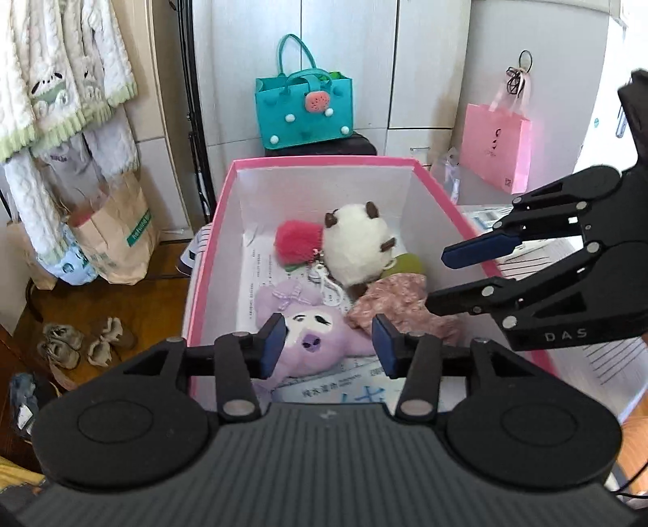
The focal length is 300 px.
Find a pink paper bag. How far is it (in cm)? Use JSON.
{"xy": [496, 148], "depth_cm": 89.5}
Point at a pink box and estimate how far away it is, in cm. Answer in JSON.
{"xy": [324, 162], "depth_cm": 31.3}
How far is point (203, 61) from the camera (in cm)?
77.9
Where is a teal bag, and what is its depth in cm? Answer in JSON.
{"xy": [304, 110], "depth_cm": 82.5}
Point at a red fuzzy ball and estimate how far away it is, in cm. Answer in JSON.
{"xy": [298, 241], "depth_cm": 31.6}
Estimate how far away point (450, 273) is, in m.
0.261
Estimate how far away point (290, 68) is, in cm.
88.5
